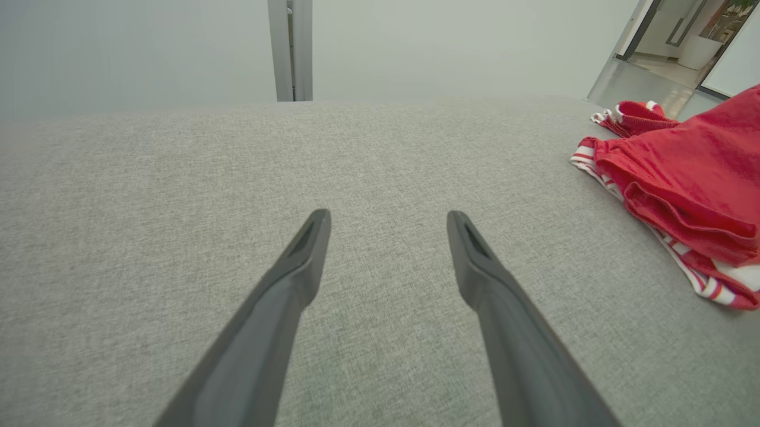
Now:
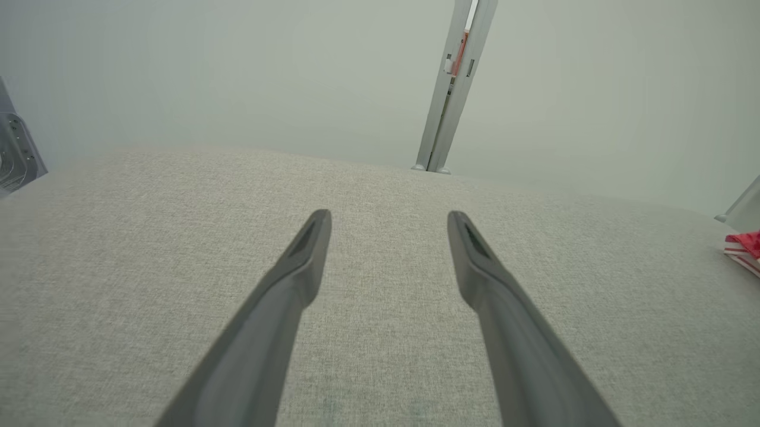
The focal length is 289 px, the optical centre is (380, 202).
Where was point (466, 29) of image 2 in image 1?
out of view
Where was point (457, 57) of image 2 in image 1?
out of view
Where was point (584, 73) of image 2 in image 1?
out of view
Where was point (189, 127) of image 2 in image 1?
out of view
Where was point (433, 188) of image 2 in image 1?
[262, 120]
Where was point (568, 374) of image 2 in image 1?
on the gripper
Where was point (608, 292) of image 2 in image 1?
[474, 192]
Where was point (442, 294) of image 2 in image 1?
[246, 259]
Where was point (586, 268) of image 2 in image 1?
[449, 172]
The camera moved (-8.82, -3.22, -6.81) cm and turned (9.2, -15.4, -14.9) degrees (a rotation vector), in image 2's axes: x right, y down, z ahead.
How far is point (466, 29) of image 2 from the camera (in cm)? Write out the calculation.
Same point in image 1: out of view, so can't triangulate
Depth ≈ 58.2 cm
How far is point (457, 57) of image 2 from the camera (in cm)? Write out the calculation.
Same point in image 1: out of view, so can't triangulate
Depth ≈ 60.9 cm
